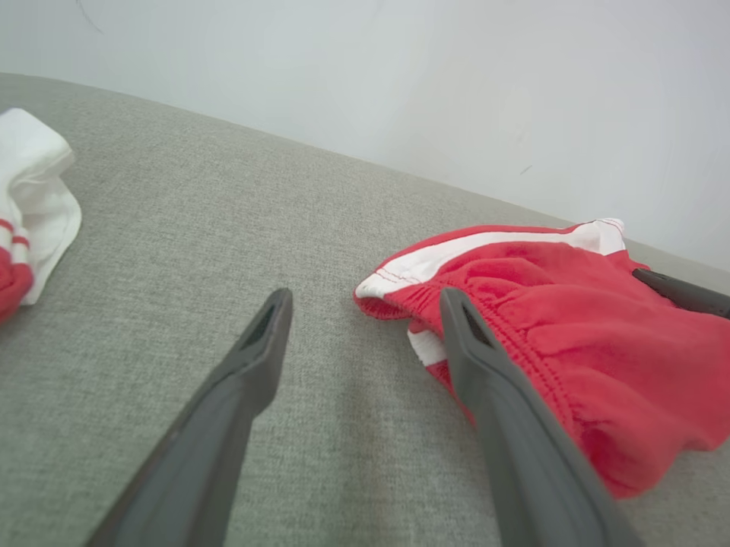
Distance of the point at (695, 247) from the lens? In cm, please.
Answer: Its depth is about 60.5 cm.
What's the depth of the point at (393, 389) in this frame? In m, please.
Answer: Roughly 0.143 m.
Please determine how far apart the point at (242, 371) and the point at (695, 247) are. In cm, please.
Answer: Approximately 77.9 cm.
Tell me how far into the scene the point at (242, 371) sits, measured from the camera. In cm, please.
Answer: Maybe 7.6 cm.
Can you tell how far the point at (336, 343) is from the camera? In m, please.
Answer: The camera is 0.150 m from the point at (336, 343).
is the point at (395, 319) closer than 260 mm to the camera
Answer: Yep.
